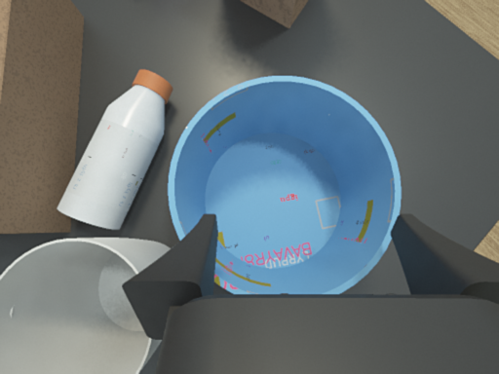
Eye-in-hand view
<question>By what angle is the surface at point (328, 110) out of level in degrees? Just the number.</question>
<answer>86</answer>
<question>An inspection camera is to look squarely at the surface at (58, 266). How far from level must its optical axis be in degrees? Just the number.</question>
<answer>2</answer>
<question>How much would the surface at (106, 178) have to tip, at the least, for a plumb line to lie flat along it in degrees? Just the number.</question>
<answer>66</answer>
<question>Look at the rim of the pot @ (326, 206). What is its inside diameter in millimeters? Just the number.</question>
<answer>131</answer>
